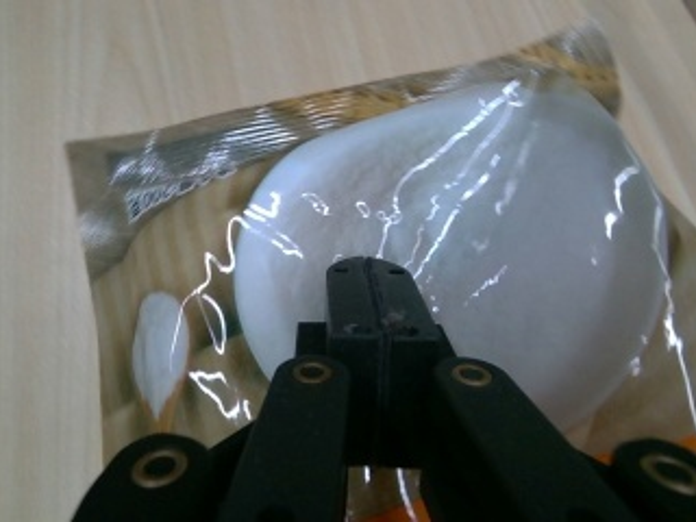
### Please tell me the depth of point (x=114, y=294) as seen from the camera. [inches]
5.0 inches

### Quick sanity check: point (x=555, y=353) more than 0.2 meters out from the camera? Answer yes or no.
no

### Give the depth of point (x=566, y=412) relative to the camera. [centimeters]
10.6 centimeters

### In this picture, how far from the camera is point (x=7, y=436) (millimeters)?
115 millimeters

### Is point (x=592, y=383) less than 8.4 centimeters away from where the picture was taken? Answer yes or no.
no

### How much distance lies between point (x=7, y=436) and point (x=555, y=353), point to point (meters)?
0.136 meters

